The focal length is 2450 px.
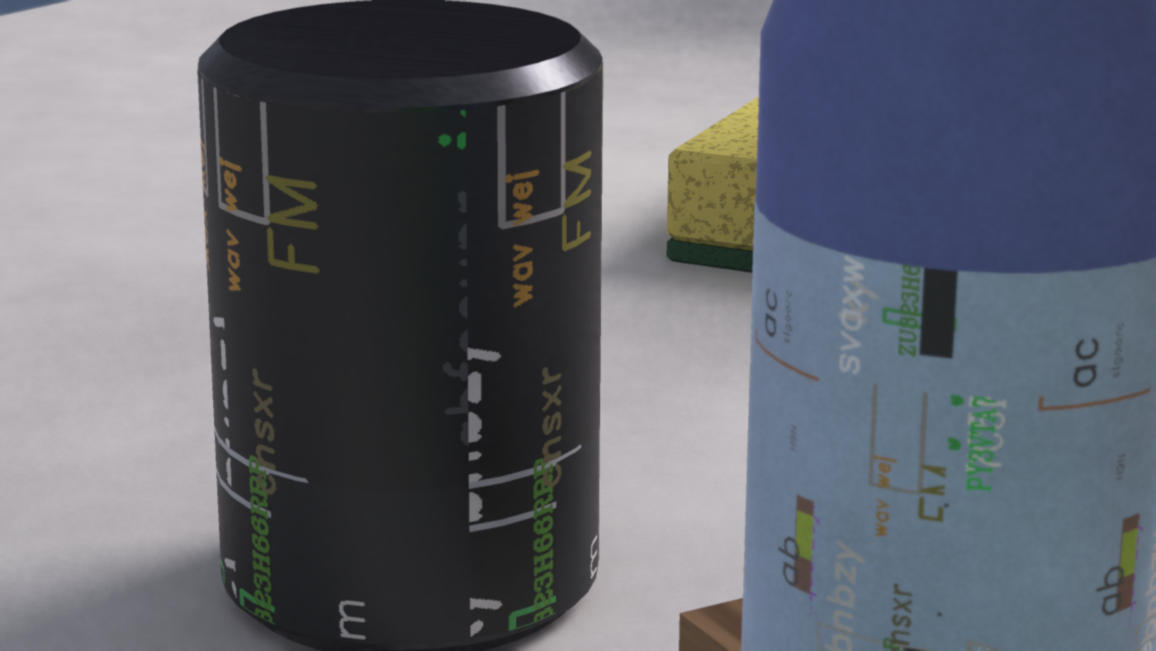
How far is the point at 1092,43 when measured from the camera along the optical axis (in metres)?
0.295

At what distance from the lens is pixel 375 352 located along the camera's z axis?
0.430 m

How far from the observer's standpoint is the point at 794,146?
1.027 ft

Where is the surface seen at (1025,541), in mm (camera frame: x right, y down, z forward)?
(57, 28, 314)

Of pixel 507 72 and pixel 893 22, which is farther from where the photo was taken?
pixel 507 72

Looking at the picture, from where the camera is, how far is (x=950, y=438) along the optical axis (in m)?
0.310

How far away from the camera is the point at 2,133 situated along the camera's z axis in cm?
80.9

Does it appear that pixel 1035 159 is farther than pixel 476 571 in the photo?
No

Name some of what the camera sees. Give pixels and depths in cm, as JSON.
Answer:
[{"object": "can", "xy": [405, 320], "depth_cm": 42.8}]

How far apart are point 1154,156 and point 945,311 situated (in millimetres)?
32

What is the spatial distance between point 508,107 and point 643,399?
0.171 m

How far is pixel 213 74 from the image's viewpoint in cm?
43.4

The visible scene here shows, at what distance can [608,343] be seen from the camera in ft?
2.028

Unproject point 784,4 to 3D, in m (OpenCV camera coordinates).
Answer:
(0.027, -0.041, 0.316)

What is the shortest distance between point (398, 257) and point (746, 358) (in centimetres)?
19.9

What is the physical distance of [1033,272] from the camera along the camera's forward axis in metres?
0.302

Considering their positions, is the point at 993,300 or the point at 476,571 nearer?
the point at 993,300

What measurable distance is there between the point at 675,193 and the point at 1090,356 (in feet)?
1.216
